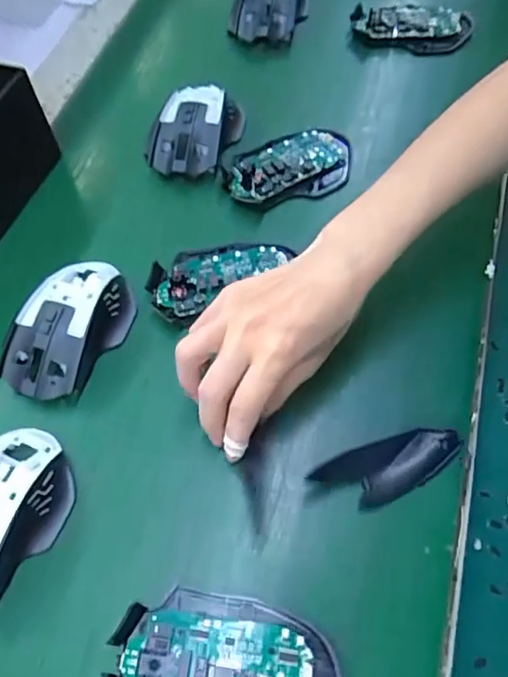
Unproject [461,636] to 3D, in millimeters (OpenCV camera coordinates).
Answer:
(110, 159, 303)

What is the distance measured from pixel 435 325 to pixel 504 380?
8.3cm

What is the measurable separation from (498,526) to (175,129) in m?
0.372

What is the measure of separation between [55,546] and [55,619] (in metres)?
0.039

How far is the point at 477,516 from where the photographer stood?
0.330 metres

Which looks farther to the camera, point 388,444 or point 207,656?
point 388,444

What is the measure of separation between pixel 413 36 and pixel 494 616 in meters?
0.491

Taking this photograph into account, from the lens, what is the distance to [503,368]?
0.375 metres

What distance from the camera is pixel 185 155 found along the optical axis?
448mm

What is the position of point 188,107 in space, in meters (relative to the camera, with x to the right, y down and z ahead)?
(-0.055, -0.192, 0.453)

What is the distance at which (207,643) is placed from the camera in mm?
293

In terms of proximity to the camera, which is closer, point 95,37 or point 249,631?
point 249,631

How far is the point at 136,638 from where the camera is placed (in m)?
0.298

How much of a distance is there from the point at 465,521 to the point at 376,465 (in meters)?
0.058

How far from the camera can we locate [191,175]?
0.452 m

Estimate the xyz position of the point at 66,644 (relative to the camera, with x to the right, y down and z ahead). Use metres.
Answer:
(-0.107, 0.174, 0.311)

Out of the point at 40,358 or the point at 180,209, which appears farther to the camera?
the point at 180,209

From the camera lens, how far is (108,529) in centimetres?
33.2

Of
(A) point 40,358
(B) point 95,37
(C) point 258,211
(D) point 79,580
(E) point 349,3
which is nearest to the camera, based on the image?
(D) point 79,580

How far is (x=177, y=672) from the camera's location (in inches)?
11.24

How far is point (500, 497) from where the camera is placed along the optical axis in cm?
33.5

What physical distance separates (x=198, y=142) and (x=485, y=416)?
0.984 feet

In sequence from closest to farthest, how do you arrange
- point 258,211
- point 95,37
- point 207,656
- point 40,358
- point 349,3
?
point 207,656, point 40,358, point 258,211, point 95,37, point 349,3
